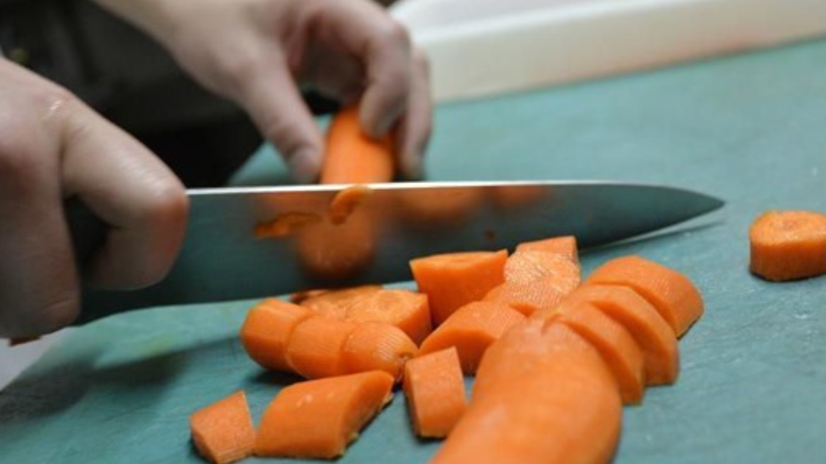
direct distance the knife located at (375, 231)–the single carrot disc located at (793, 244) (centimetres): 14.0
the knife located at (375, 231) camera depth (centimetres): 48.4
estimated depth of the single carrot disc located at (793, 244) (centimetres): 43.1
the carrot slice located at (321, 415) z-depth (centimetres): 39.9
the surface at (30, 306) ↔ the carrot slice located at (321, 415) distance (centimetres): 10.3
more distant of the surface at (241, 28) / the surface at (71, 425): surface at (241, 28)
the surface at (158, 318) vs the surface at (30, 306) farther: surface at (158, 318)
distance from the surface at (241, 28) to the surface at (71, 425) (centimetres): 20.6
